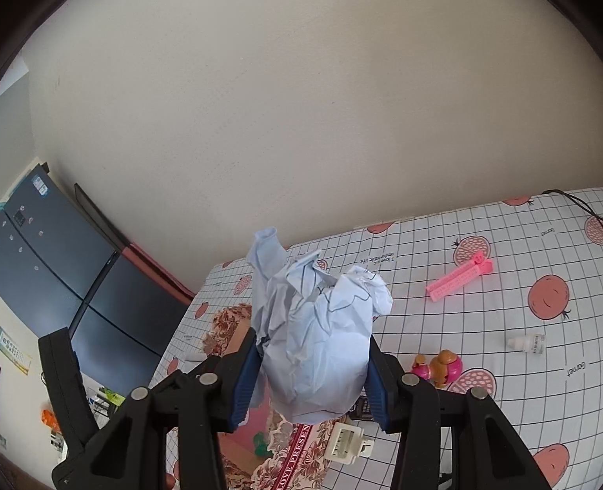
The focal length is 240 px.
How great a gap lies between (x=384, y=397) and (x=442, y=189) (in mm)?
481

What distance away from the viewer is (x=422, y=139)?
0.375 metres

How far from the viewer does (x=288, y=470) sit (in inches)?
6.48

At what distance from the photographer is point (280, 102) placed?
428 millimetres

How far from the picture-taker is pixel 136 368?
3.811ft

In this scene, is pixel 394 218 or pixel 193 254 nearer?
pixel 394 218

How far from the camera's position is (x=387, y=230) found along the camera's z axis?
0.460 meters

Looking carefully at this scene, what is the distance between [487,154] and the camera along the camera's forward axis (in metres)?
0.328

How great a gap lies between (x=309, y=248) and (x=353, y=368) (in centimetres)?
50.1

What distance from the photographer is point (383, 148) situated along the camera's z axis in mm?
426

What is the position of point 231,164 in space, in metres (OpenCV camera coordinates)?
(-0.185, -0.216, 0.603)

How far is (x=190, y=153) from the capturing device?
617 mm

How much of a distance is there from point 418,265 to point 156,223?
113.7 centimetres

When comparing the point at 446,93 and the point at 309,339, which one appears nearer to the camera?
the point at 309,339

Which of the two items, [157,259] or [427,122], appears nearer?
[427,122]

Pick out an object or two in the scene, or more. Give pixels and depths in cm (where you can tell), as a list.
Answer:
- small white dropper bottle [529, 343]
- black cable [583, 207]
- white plug adapter [347, 442]: 20.3 cm
- pink clip [458, 281]: 27.5 cm
- checked pomegranate tablecloth [497, 326]: 20.9 cm

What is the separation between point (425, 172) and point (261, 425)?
0.552 meters

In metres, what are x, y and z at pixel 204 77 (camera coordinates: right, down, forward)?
(-0.219, -0.386, 0.417)
